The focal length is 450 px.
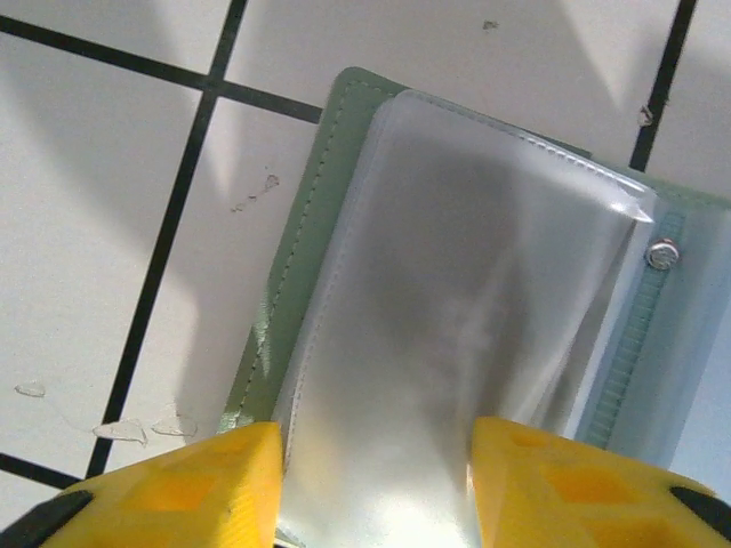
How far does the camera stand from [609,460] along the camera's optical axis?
71 millimetres

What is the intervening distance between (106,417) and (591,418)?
111 mm

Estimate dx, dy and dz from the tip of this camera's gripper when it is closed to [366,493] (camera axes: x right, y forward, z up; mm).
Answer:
(-2, 1, -11)

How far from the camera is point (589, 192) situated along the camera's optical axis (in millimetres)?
90

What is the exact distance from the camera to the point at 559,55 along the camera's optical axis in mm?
103

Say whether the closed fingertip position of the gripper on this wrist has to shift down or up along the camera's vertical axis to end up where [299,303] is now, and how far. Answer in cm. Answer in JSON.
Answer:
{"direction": "up", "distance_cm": 2.9}

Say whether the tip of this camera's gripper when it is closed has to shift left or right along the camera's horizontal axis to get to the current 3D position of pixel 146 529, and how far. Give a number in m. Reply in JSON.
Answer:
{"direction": "left", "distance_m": 0.030}

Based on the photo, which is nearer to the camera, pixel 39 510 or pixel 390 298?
pixel 39 510

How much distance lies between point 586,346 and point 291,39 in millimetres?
96

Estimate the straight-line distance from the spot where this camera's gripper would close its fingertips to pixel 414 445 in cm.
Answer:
0.8

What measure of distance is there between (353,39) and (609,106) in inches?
2.40

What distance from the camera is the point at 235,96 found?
0.106 meters

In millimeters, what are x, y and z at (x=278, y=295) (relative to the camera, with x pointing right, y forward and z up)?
(-20, 104, -4)

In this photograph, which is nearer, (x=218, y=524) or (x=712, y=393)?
(x=218, y=524)

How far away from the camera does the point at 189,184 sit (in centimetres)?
10.6

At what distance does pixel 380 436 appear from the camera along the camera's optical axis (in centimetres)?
9.4

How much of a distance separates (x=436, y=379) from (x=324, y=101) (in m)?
0.068

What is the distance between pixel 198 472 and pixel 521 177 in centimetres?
7.9

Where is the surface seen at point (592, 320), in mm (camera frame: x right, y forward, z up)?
(48, 94, -9)

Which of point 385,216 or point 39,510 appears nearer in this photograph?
point 39,510

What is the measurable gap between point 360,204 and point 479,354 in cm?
3.9

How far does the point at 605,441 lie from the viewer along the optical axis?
0.099 m

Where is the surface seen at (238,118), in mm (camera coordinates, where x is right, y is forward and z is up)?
(-30, 106, 38)

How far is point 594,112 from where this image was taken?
0.336 feet

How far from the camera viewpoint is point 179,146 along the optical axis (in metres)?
0.106
